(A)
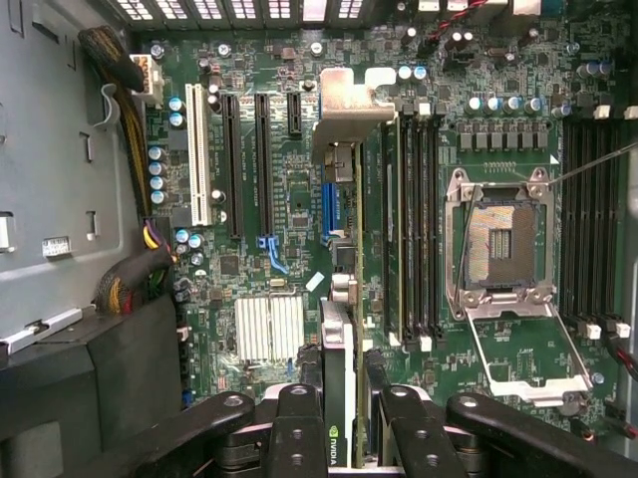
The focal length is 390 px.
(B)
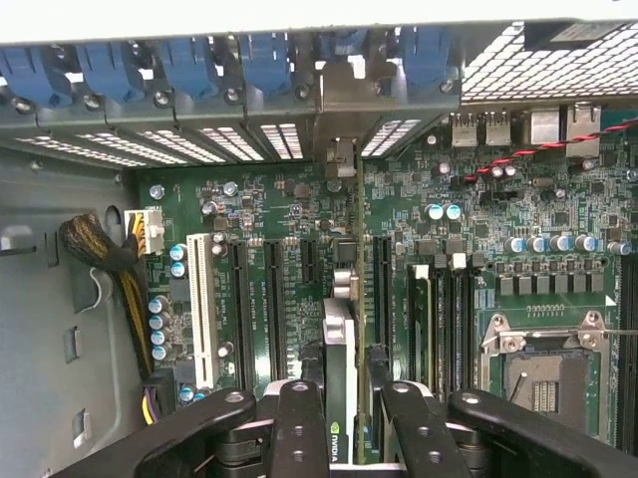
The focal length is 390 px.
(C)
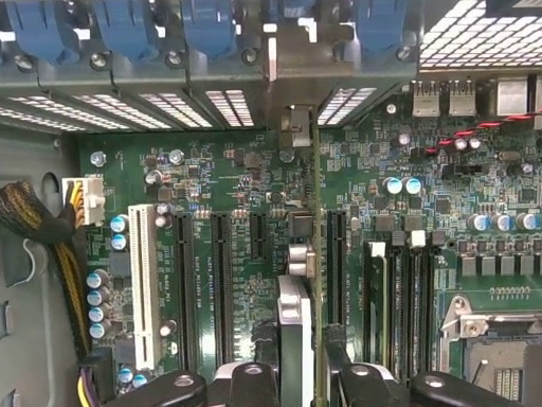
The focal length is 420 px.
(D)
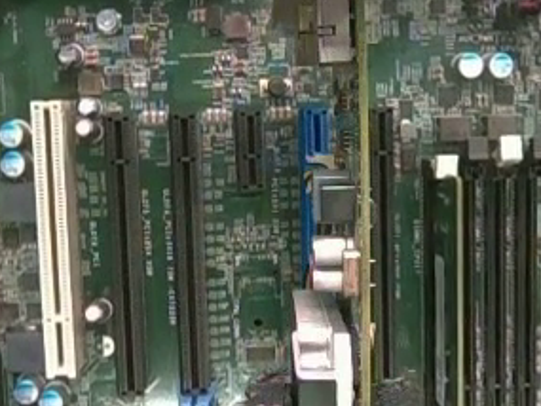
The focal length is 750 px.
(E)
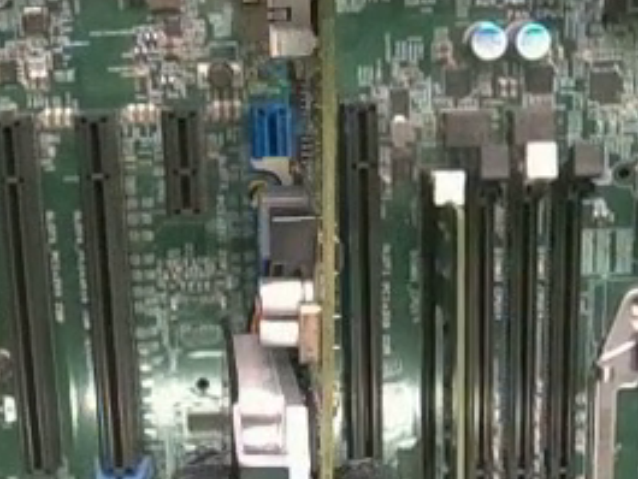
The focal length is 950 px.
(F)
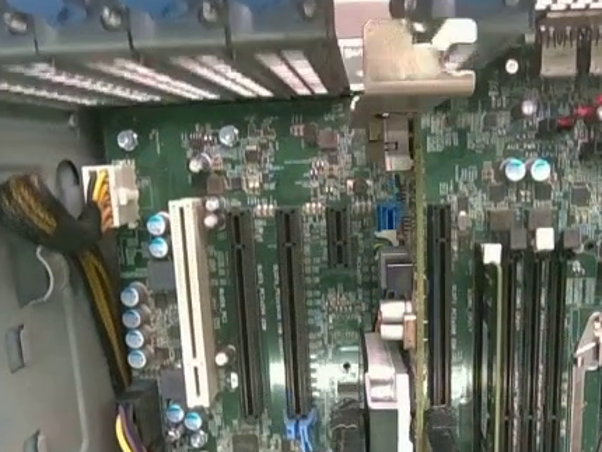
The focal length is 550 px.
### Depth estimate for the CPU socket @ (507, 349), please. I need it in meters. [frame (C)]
0.224

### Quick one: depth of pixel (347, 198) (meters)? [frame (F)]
0.227

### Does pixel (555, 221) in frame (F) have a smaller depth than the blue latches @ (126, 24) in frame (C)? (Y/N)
N

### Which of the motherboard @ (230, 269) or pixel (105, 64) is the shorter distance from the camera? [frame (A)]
pixel (105, 64)

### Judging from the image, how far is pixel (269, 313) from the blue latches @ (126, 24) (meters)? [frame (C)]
0.167

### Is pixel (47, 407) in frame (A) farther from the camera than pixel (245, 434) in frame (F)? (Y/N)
N

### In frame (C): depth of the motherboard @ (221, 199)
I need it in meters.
0.223

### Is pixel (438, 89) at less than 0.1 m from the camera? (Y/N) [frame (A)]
N

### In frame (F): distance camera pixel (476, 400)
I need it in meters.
0.228

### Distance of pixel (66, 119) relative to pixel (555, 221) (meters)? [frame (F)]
0.198

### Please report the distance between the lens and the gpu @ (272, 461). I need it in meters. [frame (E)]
0.141

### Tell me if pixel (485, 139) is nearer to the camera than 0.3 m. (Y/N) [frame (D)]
Y

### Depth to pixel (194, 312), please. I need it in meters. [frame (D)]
0.245

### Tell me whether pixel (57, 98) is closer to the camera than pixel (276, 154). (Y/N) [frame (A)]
Y

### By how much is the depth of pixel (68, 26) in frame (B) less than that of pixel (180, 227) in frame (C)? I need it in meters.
0.148

